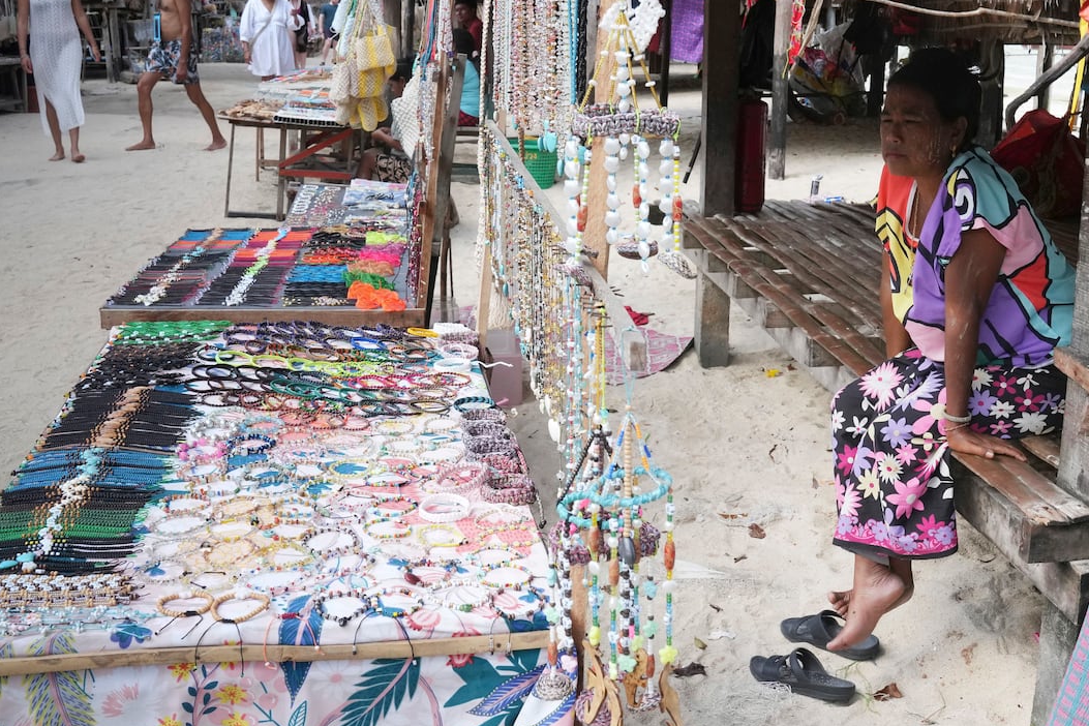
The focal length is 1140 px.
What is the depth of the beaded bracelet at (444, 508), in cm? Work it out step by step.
Endpoints: (418, 509), (471, 506)
True span: about 11.6 cm
Apparent span = sqrt((471 - 418)^2 + (509 - 506)^2) = 53 px
Depth = focal length * true span / apparent span = 1140 * 11.6 / 53 = 249.5 cm
